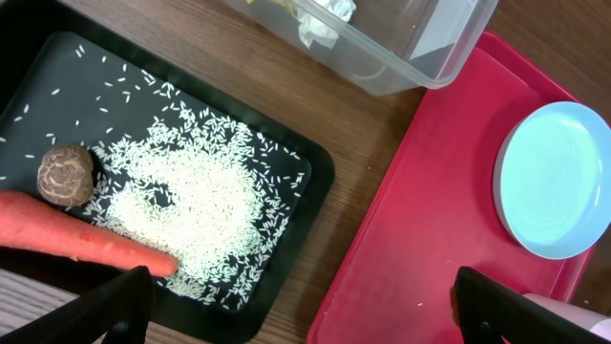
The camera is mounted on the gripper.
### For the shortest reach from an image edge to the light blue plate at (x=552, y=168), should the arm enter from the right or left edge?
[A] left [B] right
B

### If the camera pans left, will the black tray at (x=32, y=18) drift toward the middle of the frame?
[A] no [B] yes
B

